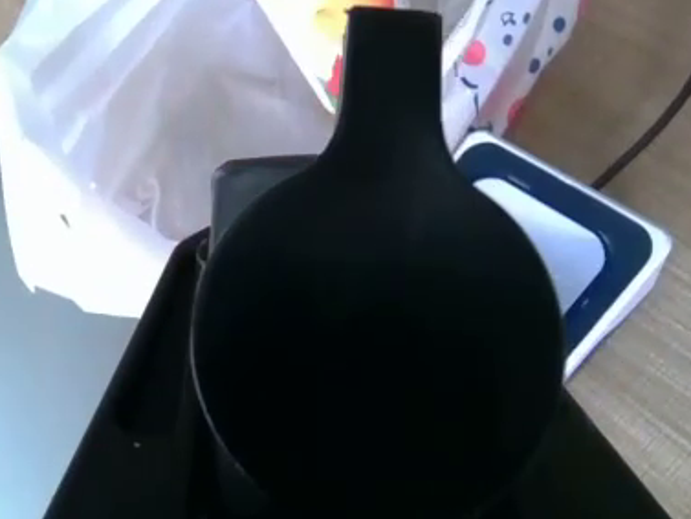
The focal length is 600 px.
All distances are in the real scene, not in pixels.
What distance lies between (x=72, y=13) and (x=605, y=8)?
28.5 cm

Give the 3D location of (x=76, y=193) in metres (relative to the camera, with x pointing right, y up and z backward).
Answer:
(-0.142, 0.035, -0.297)

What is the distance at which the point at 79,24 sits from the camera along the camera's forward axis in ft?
1.078

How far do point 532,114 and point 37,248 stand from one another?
10.80 inches

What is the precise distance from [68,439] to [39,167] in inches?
39.49

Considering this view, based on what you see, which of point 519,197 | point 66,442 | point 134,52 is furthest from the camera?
point 66,442

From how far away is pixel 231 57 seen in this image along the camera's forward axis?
0.376 m

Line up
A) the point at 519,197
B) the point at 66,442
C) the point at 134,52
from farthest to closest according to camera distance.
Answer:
the point at 66,442 → the point at 134,52 → the point at 519,197

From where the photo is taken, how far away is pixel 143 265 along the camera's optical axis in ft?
0.999

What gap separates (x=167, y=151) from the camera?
399 mm

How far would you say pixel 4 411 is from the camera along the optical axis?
3.866 ft

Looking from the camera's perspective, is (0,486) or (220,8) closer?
(220,8)

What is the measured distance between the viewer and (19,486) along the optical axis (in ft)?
3.693

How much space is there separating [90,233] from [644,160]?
274 millimetres

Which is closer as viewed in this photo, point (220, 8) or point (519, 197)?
point (519, 197)

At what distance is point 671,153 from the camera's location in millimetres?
298

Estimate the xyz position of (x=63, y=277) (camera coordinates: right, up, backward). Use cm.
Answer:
(-15.4, -1.0, -30.4)

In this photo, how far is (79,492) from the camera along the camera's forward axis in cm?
6.8

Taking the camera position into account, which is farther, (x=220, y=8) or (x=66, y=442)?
(x=66, y=442)

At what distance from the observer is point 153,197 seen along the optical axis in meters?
0.398

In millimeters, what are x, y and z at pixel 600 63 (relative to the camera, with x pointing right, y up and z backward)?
(125, 97, -320)

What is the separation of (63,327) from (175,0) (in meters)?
1.010
